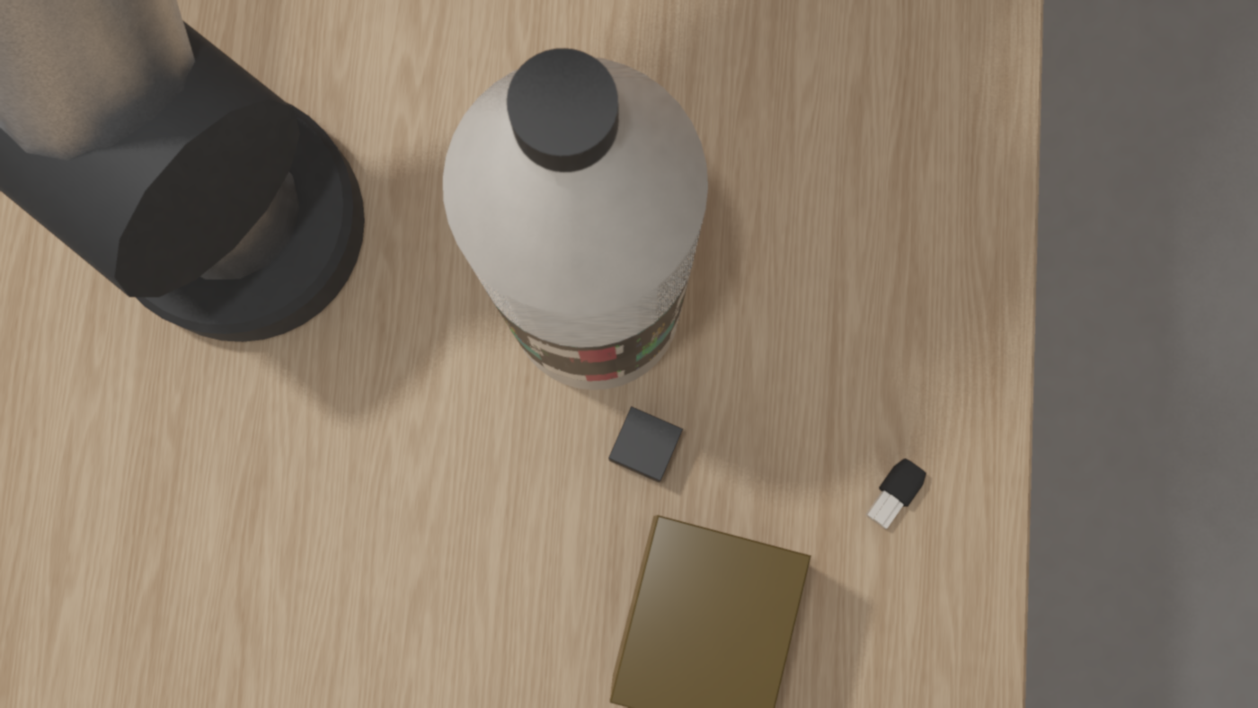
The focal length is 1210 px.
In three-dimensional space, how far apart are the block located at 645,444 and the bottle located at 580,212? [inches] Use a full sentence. The real-world distance between the block located at 645,444 and the bottle located at 580,212 is approximately 10.0 in.
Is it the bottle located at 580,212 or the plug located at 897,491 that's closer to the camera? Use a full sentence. When the bottle located at 580,212 and the plug located at 897,491 are compared by distance to the camera, the closer is the bottle.
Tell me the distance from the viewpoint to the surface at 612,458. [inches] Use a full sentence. From the viewpoint of this photo, the surface at 612,458 is 23.4 in away.
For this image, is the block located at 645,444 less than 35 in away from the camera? Yes.
